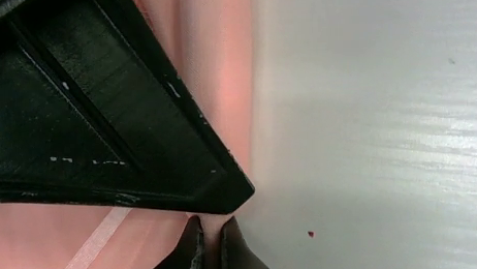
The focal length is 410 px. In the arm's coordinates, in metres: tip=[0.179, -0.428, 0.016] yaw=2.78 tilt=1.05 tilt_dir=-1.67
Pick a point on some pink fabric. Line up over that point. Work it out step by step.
Pink fabric: pixel (200, 18)
Spot straight below the gripper: (220, 225)
Error right in the image: about 0.000 m
Error up in the image: about 0.077 m
Image right, in the arm's axes = (cos(yaw), sin(yaw)) = (cos(2.78), sin(2.78)) = (-0.935, 0.354)
Image up, in the arm's axes = (-sin(yaw), cos(yaw)) = (-0.354, -0.935)
Move = error right * image right + error up * image up = 0.000 * (-0.935, 0.354) + 0.077 * (-0.354, -0.935) = (-0.027, -0.072) m
New position = tip + move = (0.179, -0.428) + (-0.027, -0.072) = (0.152, -0.500) m
Distance to move = sqrt((-0.027)^2 + (-0.072)^2) = 0.077 m
Lined up before moving (within 0.02 m)? 0.077 >= 0.02, so no
